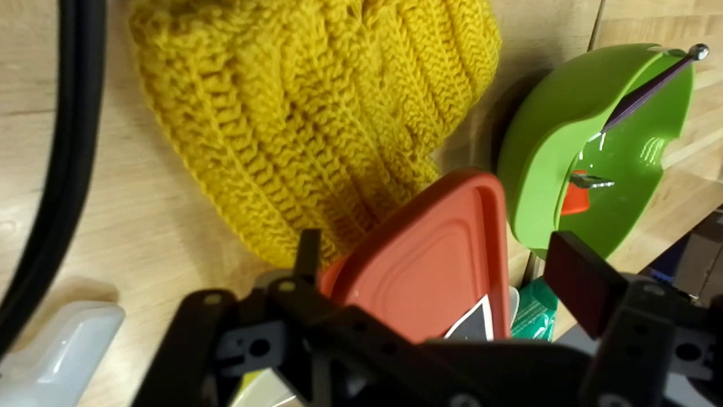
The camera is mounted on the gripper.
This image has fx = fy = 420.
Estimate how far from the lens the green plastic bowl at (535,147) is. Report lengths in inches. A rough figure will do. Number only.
10
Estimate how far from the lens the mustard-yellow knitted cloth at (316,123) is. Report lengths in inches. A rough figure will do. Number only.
8
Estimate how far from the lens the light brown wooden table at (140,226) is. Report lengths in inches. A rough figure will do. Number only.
8
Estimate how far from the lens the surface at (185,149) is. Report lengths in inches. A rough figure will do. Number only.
7
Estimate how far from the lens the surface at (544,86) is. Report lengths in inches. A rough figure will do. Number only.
12
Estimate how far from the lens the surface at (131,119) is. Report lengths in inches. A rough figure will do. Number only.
7
